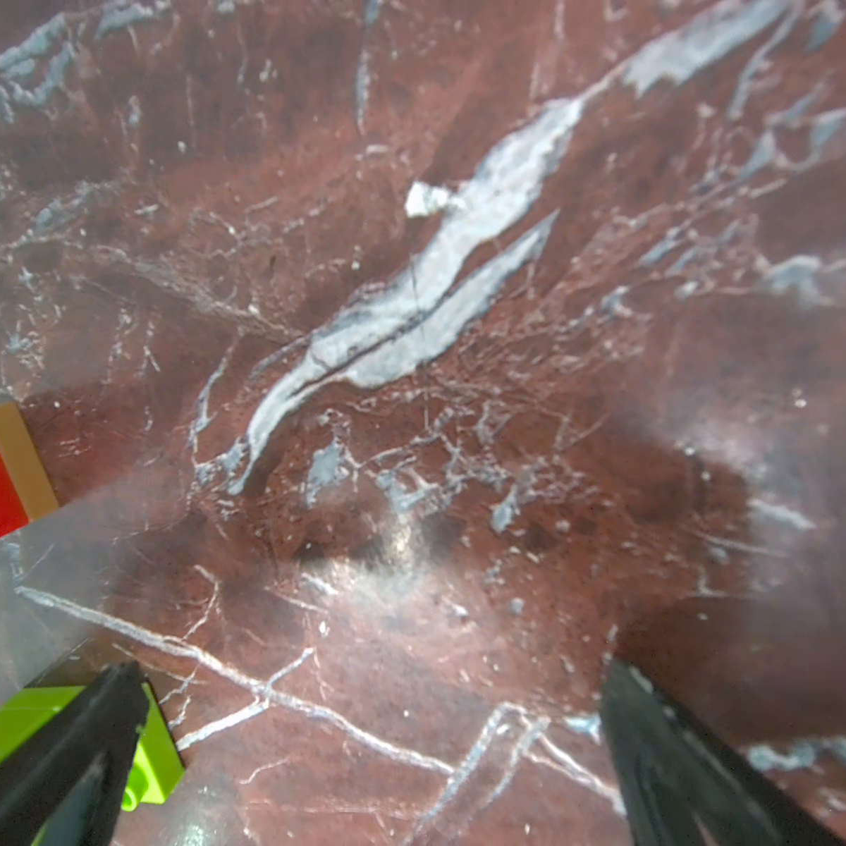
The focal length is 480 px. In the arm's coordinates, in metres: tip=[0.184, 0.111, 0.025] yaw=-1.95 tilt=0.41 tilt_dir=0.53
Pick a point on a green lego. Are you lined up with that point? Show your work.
Green lego: pixel (160, 756)
Spot straight below the gripper: (397, 626)
Gap right in the image ≈ -0.074 m
Gap up in the image ≈ -0.058 m
Image right, in the arm's axes = (cos(yaw), sin(yaw)) = (cos(-1.95), sin(-1.95)) = (-0.370, -0.929)
Image up, in the arm's axes = (-sin(yaw), cos(yaw)) = (0.929, -0.370)
Move = gap right × image right + gap up × image up = -0.074 × (-0.370, -0.929) + (-0.058) × (0.929, -0.370) = (-0.027, 0.090) m
Goal = tip + move = (0.184, 0.111) + (-0.027, 0.090) = (0.157, 0.201) m
Distance to move = √((-0.027)² + 0.090²) = 0.094 m
Lined up (within 0.02 m)? 0.094 ≥ 0.02, so no
